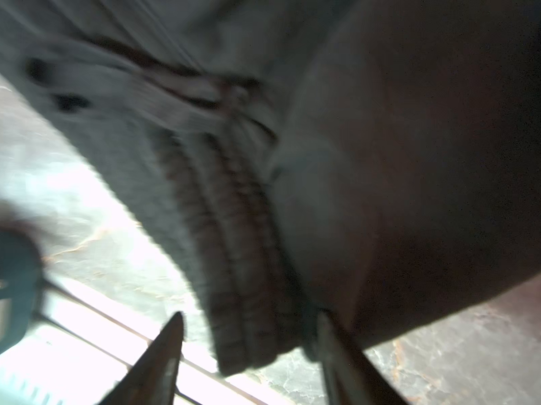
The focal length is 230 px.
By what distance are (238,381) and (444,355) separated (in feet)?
0.456

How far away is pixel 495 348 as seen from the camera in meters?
0.160

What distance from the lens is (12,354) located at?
171 millimetres

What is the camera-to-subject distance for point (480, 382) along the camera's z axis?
0.166m

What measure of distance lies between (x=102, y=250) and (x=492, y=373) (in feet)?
0.880

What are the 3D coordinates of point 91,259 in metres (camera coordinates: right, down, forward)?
(-0.127, 0.038, 0.150)

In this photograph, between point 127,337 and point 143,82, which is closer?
point 143,82

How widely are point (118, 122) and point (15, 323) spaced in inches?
6.14

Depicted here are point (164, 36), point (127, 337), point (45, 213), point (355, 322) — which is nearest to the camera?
point (164, 36)

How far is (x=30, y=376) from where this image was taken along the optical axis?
17.5 cm

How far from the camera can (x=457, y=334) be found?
15.8cm

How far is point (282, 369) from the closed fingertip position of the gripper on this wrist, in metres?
0.097

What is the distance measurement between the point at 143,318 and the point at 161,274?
3.8 centimetres

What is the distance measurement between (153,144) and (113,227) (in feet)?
0.262

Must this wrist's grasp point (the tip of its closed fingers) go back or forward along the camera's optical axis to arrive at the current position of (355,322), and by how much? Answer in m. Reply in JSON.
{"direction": "forward", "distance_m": 0.024}

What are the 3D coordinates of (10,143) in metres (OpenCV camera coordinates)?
(-0.172, -0.036, 0.133)

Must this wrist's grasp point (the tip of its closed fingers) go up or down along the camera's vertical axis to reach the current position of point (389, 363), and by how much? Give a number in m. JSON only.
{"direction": "down", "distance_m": 0.053}

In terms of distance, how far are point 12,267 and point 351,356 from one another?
0.203 metres

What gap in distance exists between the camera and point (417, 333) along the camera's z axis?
158 millimetres

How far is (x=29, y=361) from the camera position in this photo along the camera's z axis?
0.172 metres

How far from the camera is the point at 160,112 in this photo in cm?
9.7

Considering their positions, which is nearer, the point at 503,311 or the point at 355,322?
the point at 355,322

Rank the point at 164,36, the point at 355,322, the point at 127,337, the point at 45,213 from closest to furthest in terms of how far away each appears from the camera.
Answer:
the point at 164,36 → the point at 355,322 → the point at 45,213 → the point at 127,337

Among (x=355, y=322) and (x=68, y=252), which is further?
(x=68, y=252)

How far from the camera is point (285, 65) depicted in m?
0.101

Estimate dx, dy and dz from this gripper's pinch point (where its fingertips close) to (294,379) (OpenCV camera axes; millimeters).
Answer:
(27, 70, 73)

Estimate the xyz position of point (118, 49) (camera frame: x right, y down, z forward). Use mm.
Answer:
(-70, -66, 97)
